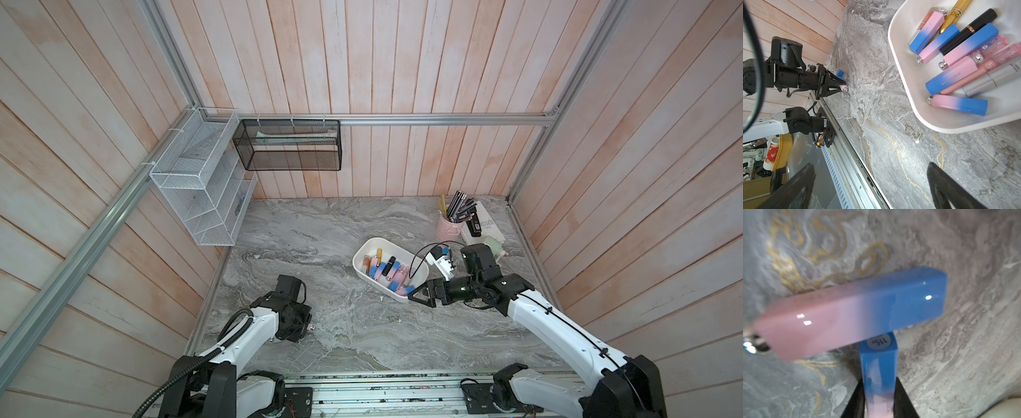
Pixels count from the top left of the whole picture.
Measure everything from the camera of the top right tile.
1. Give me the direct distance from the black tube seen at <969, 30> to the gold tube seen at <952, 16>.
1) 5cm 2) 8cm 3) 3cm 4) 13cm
1
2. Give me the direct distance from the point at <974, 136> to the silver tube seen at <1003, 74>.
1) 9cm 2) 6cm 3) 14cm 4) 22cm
1
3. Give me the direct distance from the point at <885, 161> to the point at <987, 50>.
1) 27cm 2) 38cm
1
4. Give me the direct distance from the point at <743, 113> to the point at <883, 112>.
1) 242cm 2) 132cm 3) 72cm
3
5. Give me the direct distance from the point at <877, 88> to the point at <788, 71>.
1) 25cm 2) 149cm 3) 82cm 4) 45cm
1
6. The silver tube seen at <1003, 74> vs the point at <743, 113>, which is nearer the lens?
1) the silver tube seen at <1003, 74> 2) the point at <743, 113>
1
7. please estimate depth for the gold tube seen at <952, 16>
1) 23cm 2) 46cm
1
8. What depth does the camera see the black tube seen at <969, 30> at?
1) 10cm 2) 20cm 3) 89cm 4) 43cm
2
